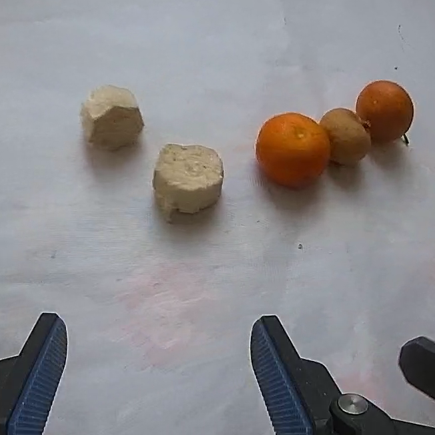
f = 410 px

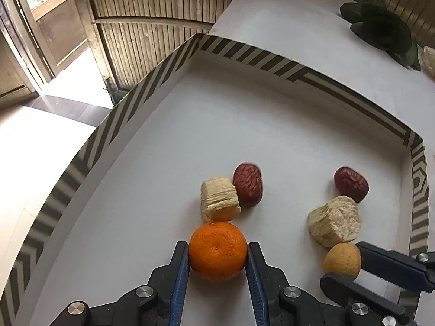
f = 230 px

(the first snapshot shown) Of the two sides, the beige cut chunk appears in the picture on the left.
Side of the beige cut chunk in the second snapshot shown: right.
